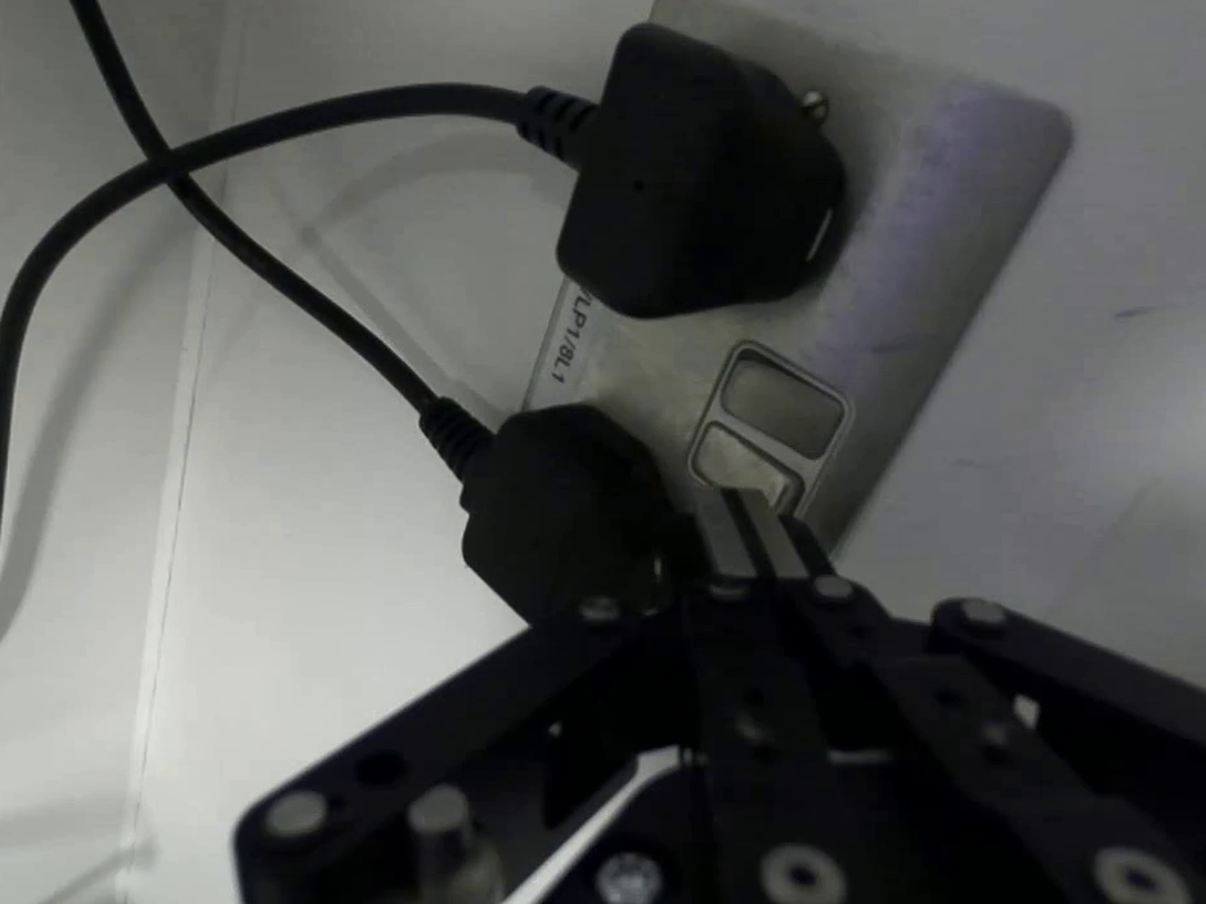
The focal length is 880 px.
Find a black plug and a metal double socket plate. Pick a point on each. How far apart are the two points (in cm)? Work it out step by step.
Black plug: pixel (708, 187), depth: about 15.3 cm
Metal double socket plate: pixel (766, 393), depth: about 17.8 cm
Gap across the image: about 3.8 cm
Depth gap = 17.8 - 15.3 = 2.5 cm
Straight-line distance = sqrt(gap across the image^2 + depth gap^2) = sqrt(3.8^2 + 2.5^2) = 4.5 cm
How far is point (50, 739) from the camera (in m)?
0.40
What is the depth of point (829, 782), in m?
0.08
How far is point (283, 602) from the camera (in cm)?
32.9
